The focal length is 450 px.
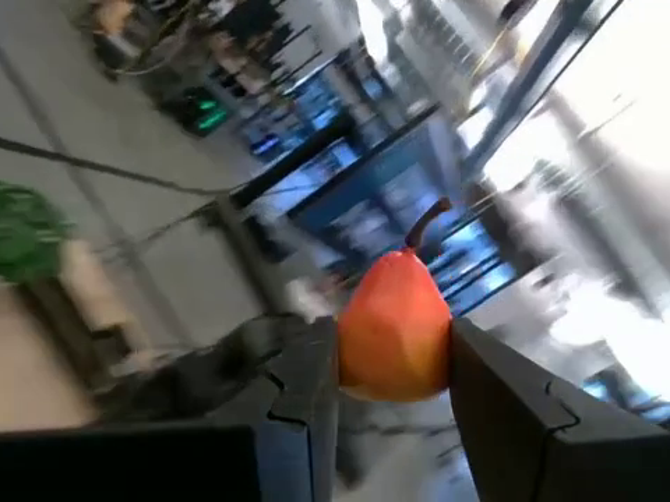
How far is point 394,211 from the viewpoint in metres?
1.231

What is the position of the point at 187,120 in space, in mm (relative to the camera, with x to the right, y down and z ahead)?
(-1531, -1361, 4781)

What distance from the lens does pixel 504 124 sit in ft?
12.579

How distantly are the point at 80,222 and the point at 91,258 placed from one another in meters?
1.670

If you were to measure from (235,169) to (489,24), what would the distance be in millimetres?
2986

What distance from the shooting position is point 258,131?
5.218m

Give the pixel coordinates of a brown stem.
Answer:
[422,225]

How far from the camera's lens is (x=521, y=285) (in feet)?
14.057

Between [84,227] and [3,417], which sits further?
[84,227]

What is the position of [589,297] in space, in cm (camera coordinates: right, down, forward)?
(234.8, 43.2, 404.6)

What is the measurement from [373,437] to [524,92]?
10.180 feet

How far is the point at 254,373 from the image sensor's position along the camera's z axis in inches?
18.85

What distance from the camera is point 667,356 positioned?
3.710m

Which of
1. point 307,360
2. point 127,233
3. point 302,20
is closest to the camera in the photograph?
point 307,360

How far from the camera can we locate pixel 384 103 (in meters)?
4.820

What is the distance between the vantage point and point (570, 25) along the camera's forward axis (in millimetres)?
2821

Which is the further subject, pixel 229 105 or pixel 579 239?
pixel 229 105

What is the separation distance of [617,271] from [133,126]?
4.211 m
